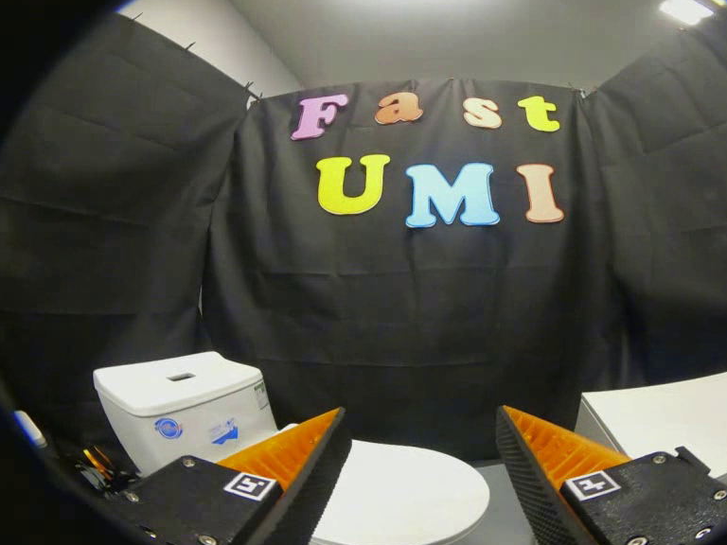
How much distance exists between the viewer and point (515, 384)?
3.301ft

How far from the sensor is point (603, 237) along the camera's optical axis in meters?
0.961

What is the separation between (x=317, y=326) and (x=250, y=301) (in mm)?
331

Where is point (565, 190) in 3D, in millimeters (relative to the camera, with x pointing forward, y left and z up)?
(1063, -827, 414)

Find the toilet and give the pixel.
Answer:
(347, 487)

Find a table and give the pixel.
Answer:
(707, 426)

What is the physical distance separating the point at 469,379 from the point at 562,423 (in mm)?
497

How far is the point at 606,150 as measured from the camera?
0.971 metres

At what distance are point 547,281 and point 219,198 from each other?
4.953 ft

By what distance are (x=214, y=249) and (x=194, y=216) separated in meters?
0.198

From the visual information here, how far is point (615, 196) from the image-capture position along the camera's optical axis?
0.920 metres

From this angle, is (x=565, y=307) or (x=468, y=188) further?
(x=468, y=188)

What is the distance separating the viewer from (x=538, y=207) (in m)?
1.079

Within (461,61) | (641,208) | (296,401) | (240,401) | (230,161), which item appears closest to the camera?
(240,401)

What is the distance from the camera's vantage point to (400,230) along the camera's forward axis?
118.7 cm

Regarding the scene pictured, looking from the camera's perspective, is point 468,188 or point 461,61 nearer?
point 468,188

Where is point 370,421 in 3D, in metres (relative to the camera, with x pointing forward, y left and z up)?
(1.101, 0.001, -0.671)

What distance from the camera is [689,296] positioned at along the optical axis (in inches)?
21.53

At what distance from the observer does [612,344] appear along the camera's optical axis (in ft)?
2.903
